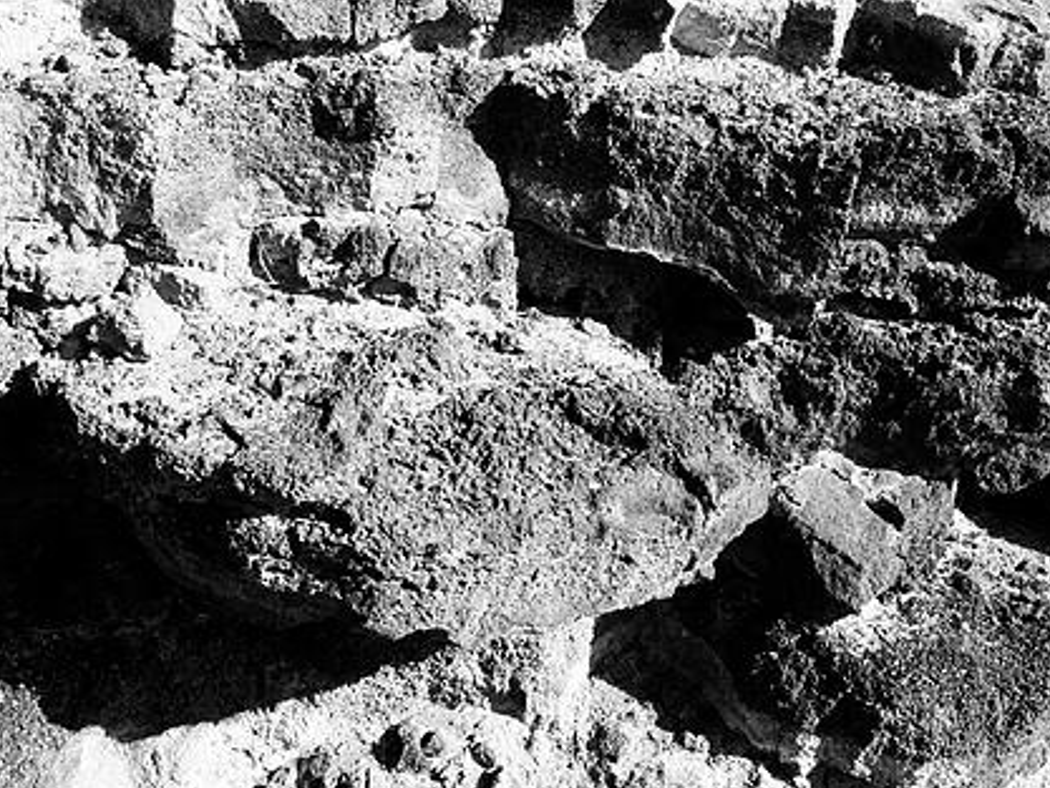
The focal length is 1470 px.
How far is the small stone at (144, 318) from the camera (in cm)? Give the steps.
Opposite edges: (94, 324), (185, 324)
Actual span ~ 11.0 cm
Span in the image = 185 - 94 = 91 px
Distance = focal length * actual span / span in the image = 1470 * 11.0 / 91 = 177.7 cm
